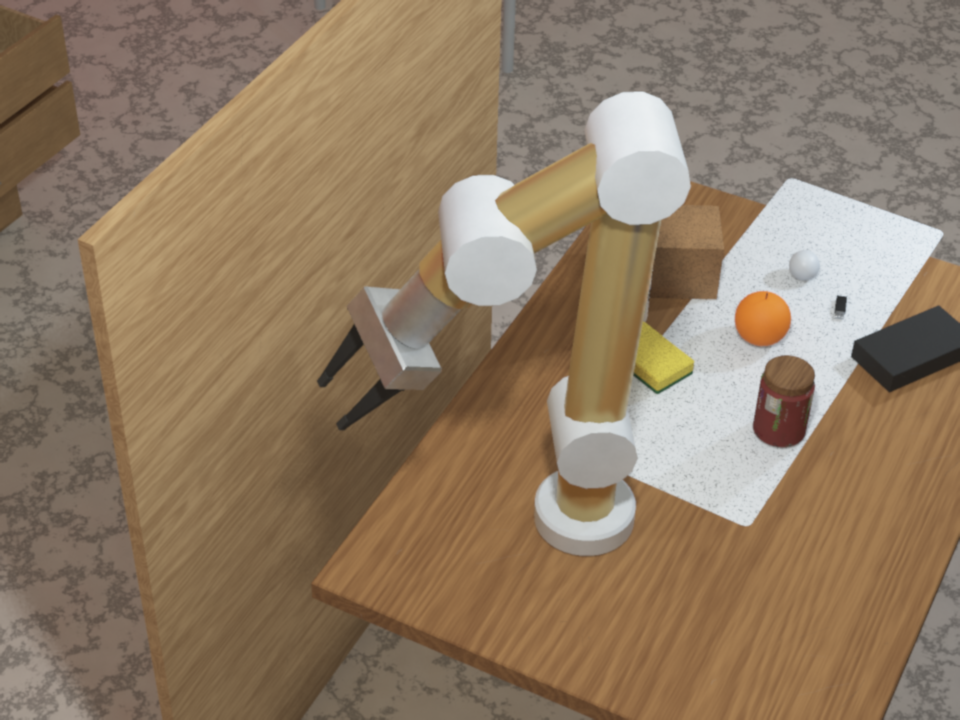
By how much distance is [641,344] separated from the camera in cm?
232.2

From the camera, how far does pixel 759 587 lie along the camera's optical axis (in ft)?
6.742

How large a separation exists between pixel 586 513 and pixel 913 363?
0.526m

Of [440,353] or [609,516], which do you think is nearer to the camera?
[609,516]

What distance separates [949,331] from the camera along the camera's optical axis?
2343 mm

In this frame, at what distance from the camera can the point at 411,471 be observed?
218.1 cm

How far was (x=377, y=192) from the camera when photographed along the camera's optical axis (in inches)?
95.71

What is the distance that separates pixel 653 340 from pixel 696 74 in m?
2.023

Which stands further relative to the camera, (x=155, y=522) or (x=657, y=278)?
(x=657, y=278)

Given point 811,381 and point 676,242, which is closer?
point 811,381

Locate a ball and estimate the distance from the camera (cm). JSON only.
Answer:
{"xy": [804, 265], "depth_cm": 243.2}

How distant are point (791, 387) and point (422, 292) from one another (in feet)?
1.835

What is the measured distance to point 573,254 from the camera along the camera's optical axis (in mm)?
2496

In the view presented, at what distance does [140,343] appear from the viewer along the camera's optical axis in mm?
1987

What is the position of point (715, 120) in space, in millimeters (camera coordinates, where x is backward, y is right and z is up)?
(-4081, 546, 555)

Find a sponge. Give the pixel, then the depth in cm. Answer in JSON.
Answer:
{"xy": [660, 361], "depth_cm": 229.9}

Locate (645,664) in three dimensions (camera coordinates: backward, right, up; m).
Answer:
(-1.970, 0.185, -0.341)

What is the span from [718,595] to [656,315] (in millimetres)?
491

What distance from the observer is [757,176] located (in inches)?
154.57
